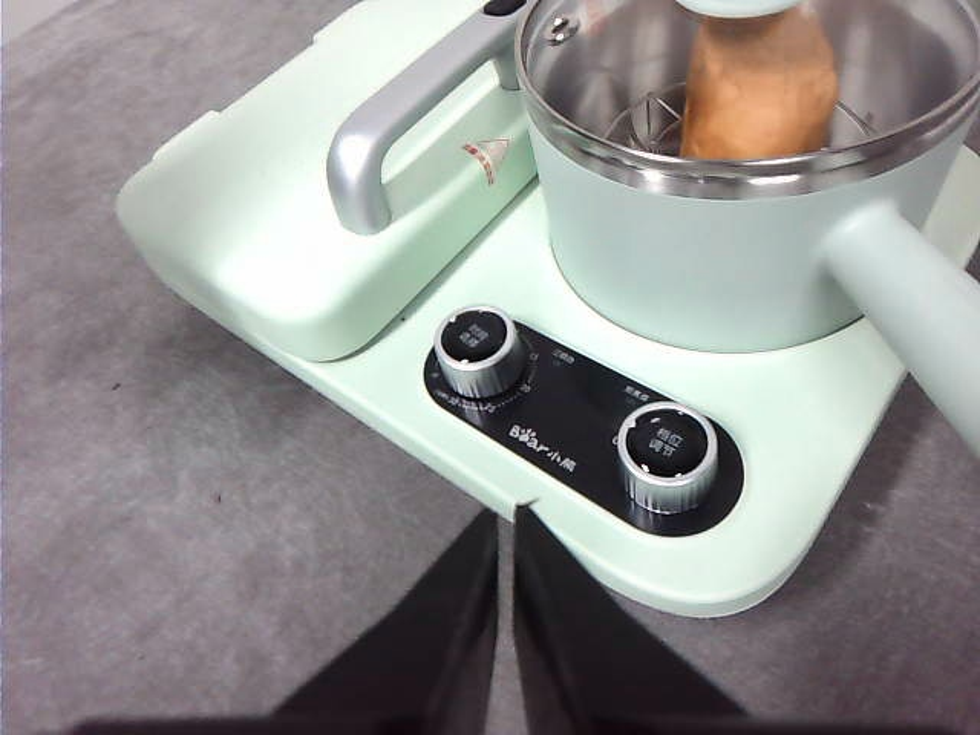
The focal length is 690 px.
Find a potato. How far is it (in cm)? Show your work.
Position in the image: (761, 91)
Endpoints: (686, 80), (838, 77)
Size in the image = sqrt((838 - 686)^2 + (80 - 77)^2) = 152 px
Real size: about 5.1 cm
Depth = focal length * real size / size in the image = 690 * 5.1 / 152 = 23.2 cm
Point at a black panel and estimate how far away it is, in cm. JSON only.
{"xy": [574, 431], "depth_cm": 26.1}
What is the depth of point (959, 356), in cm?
18.4
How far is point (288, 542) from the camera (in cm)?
31.8
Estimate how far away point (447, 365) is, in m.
0.268
